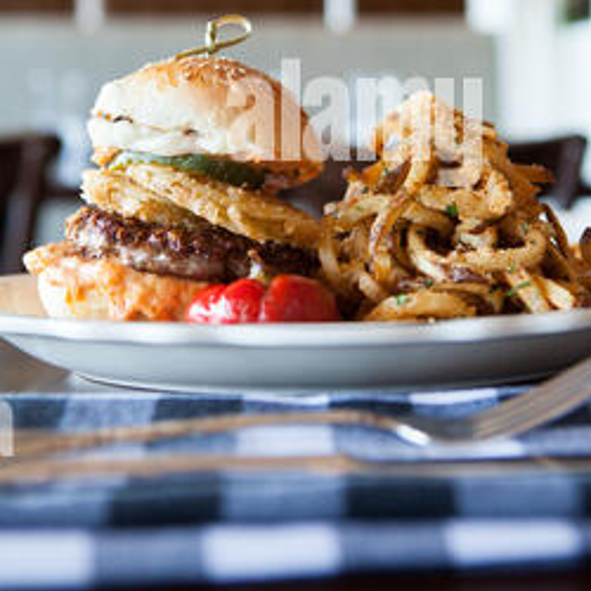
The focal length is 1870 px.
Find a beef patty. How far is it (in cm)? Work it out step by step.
Pixel: (180, 249)
Opposite edges: (67, 232), (315, 268)
Span in the image = sqrt((315 - 67)^2 + (268 - 232)^2) = 251 px
Real span ≈ 10.4 cm
Distance = focal length * real span / span in the image = 1870 * 10.4 / 251 = 77.5 cm
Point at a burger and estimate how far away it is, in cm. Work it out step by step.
Pixel: (183, 192)
Opposite edges: (50, 315), (287, 91)
Span in the image = sqrt((287 - 50)^2 + (315 - 91)^2) = 326 px
Real span ≈ 13.9 cm
Distance = focal length * real span / span in the image = 1870 * 13.9 / 326 = 79.7 cm
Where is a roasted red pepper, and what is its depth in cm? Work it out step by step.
Pixel: (265, 303)
Opposite edges: (190, 306), (334, 299)
Span in the image = sqrt((334 - 190)^2 + (306 - 299)^2) = 144 px
Real span ≈ 5.6 cm
Distance = focal length * real span / span in the image = 1870 * 5.6 / 144 = 72.7 cm
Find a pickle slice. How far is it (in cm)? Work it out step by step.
Pixel: (197, 166)
Opposite edges: (112, 159), (263, 176)
Span in the image = sqrt((263 - 112)^2 + (176 - 159)^2) = 152 px
Real span ≈ 6.6 cm
Distance = focal length * real span / span in the image = 1870 * 6.6 / 152 = 81.2 cm
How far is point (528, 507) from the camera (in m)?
0.579
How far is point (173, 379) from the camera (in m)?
0.693
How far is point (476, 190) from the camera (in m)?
0.764
